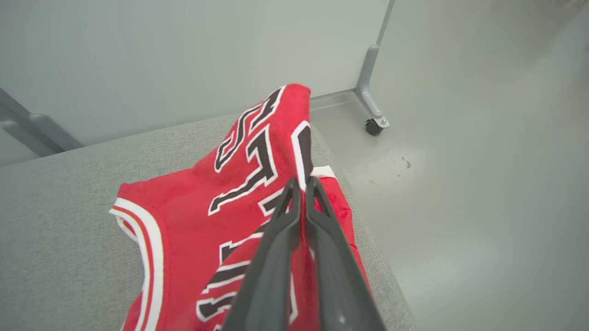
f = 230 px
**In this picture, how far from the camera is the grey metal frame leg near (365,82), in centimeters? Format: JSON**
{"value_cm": 79.4}

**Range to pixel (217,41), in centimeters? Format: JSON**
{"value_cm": 55.5}

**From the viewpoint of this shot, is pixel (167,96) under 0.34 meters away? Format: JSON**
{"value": false}

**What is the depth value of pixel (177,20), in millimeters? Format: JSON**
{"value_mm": 489}

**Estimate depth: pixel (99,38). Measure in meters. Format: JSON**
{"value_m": 0.462}

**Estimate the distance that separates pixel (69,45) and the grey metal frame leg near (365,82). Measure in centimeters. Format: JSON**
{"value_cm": 80.1}

